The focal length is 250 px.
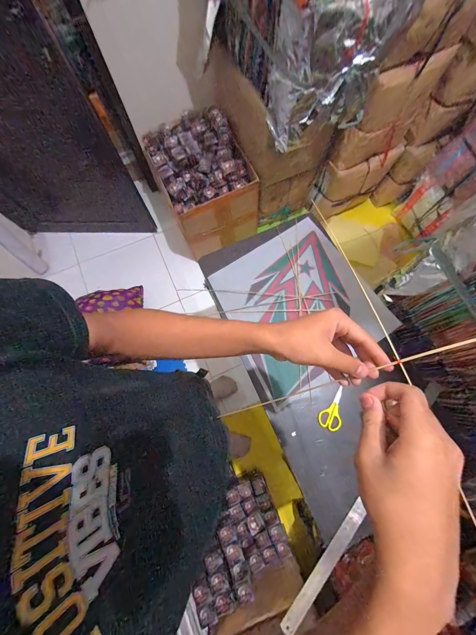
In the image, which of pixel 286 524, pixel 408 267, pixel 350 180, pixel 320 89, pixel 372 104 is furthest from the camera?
pixel 350 180

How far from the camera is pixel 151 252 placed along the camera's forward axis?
67.26 inches

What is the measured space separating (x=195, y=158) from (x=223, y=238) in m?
0.428

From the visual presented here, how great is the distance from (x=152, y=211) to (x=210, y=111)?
78.8cm

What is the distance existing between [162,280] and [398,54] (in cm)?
161.7

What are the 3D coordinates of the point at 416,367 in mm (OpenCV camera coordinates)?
(526, 146, 733)

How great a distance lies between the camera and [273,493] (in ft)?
3.974

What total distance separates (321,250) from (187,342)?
572 mm

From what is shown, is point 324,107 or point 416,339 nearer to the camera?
point 416,339

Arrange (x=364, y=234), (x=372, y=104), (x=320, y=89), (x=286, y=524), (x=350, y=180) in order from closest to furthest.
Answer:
1. (x=320, y=89)
2. (x=372, y=104)
3. (x=286, y=524)
4. (x=350, y=180)
5. (x=364, y=234)

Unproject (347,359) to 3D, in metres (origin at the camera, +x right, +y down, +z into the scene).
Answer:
(0.134, 0.052, 0.306)

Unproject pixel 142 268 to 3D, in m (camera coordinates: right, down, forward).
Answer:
(-0.676, -0.350, 1.771)

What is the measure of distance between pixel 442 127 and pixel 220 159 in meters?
1.096

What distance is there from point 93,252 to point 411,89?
185.9 centimetres

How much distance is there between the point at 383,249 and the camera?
4.862 ft

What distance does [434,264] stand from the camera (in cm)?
59.5

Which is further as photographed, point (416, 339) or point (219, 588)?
point (219, 588)

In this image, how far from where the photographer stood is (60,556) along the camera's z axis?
0.162 metres

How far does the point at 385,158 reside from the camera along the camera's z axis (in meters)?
1.322

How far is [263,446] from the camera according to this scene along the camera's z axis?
4.471 ft

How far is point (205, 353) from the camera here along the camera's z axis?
35.1cm

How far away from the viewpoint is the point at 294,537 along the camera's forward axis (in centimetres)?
109.7

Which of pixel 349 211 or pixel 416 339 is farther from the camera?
pixel 349 211
